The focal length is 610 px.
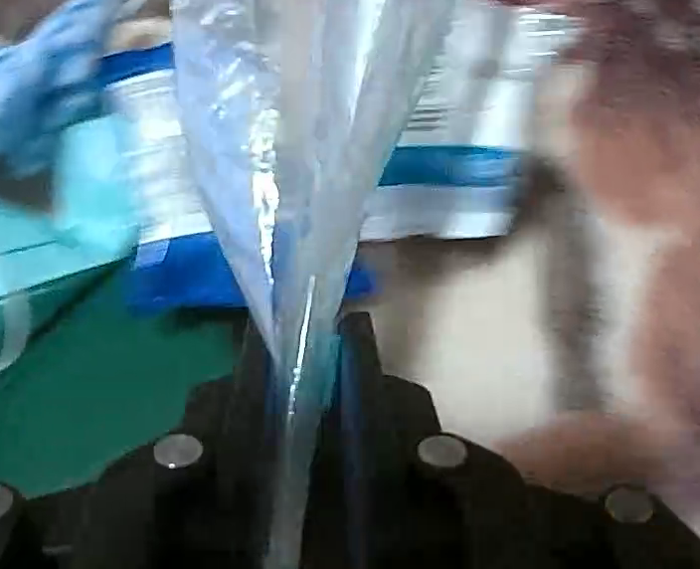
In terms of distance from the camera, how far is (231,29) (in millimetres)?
125

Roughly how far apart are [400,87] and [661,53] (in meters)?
0.16

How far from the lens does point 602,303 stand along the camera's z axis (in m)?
0.19

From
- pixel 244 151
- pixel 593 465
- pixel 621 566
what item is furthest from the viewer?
pixel 593 465

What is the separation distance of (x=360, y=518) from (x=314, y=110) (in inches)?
2.84

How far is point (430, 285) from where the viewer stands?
0.666 ft

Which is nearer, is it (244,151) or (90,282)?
(244,151)

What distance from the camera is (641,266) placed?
0.626ft

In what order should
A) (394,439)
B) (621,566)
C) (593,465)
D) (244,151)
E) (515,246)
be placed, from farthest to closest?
(515,246)
(593,465)
(244,151)
(394,439)
(621,566)

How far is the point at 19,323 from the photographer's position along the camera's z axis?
0.20m

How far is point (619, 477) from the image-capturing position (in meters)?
0.17

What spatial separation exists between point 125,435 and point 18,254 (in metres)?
0.07

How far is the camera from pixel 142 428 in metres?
0.20

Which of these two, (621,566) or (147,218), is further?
(147,218)

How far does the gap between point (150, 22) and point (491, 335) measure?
0.778ft

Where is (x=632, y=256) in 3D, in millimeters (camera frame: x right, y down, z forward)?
(96, -7, 193)

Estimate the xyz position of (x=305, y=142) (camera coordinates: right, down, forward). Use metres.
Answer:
(-0.008, -0.026, 0.110)

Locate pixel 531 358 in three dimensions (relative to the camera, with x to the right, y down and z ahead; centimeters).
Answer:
(5.7, 2.4, 18.8)

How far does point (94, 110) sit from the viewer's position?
226mm

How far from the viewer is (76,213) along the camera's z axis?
0.23m

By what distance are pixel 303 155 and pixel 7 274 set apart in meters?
0.14

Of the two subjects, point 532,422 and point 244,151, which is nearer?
point 244,151

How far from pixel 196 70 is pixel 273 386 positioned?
0.07 m
